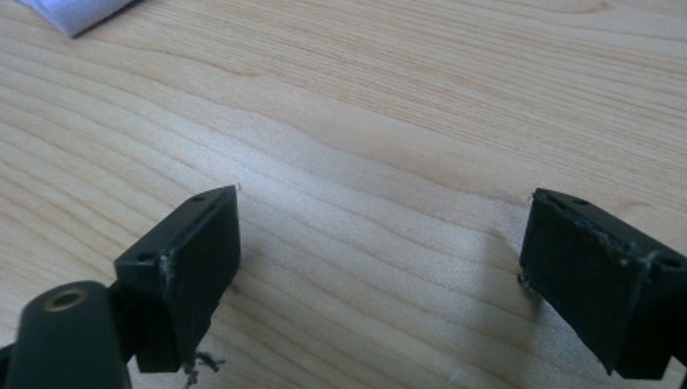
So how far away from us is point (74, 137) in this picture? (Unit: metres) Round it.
Around 0.12 metres

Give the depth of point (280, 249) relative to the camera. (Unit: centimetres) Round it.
Around 10 centimetres

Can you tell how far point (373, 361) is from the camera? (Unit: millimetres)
Around 91 millimetres

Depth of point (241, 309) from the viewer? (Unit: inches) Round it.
Around 4 inches

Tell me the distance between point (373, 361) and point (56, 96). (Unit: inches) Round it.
Around 6 inches

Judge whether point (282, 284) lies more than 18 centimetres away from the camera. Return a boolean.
False

